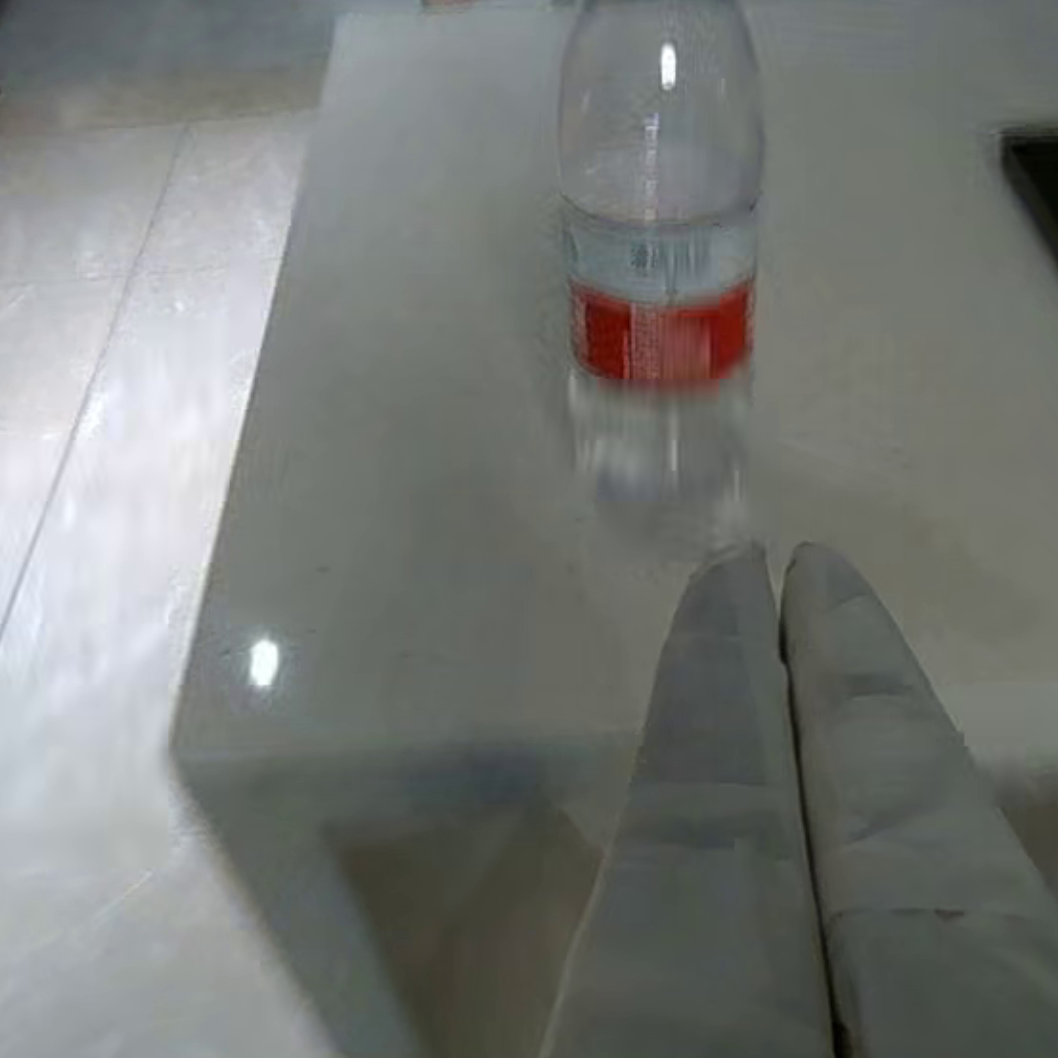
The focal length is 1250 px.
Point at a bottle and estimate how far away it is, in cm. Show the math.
Location: (662, 71)
Opposite edges: (559, 183), (760, 183)
Apparent size = 760 - 559 = 201 px
True size ~ 6.4 cm
Depth = focal length * true size / apparent size = 1250 * 6.4 / 201 = 39.8 cm
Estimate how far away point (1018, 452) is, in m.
0.510
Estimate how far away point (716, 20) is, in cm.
36.8
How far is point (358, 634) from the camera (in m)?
0.449
